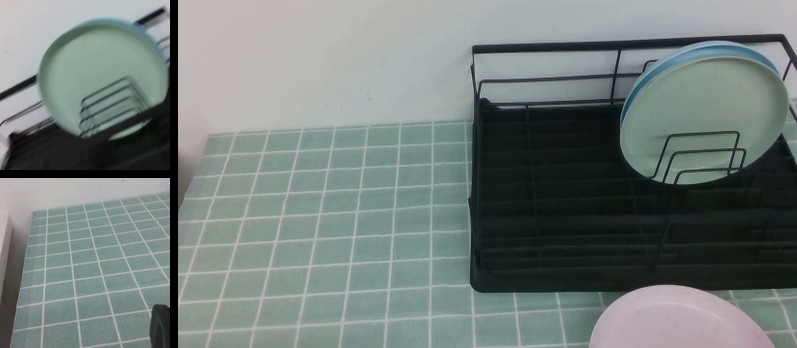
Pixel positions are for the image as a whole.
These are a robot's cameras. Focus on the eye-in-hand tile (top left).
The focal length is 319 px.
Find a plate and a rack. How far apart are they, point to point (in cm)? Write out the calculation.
Plate: at (99, 68), depth ≈ 48.8 cm
Rack: at (84, 163), depth ≈ 47.6 cm
Gap across the image ≈ 14.4 cm
Depth gap = 48.8 - 47.6 = 1.2 cm
Total distance = √(gap across the image² + depth gap²) = √(14.4² + 1.2²) = 14.4 cm
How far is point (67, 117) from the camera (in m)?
0.504
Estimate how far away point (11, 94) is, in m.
0.624
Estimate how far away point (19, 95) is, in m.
0.650
